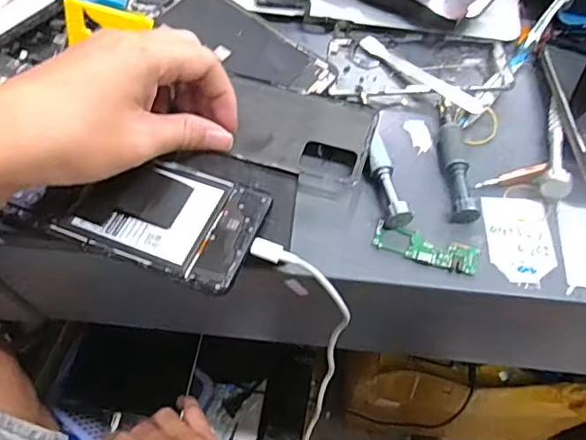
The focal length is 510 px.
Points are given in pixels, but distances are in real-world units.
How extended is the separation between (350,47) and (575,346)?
409 millimetres

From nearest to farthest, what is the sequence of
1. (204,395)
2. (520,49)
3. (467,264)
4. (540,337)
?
(467,264), (520,49), (540,337), (204,395)

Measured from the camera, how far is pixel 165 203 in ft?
1.038

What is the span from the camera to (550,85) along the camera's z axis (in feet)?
1.238

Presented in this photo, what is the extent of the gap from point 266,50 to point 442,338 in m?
0.481

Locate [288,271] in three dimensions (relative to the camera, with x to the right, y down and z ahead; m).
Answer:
(-0.003, 0.031, 0.320)

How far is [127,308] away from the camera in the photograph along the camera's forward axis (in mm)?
752

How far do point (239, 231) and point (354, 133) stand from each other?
0.108m

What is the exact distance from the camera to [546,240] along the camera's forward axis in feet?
1.051

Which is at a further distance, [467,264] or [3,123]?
[467,264]

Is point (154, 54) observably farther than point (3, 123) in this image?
Yes

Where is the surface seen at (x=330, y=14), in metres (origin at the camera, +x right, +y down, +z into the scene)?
(0.031, -0.172, 0.418)

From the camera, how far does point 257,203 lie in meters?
0.315

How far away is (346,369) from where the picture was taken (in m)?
0.778

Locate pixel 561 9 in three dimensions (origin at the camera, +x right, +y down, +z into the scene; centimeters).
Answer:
(22.3, -17.5, 40.8)

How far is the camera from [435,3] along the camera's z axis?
397 millimetres

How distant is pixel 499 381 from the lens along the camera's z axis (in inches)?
28.51

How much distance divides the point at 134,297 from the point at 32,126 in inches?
21.07

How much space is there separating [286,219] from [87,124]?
124 mm

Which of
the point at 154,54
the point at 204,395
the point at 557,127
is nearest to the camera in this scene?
the point at 154,54

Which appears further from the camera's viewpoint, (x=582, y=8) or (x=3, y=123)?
(x=582, y=8)

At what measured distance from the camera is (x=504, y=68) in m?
0.382

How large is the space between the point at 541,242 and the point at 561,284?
0.029 metres
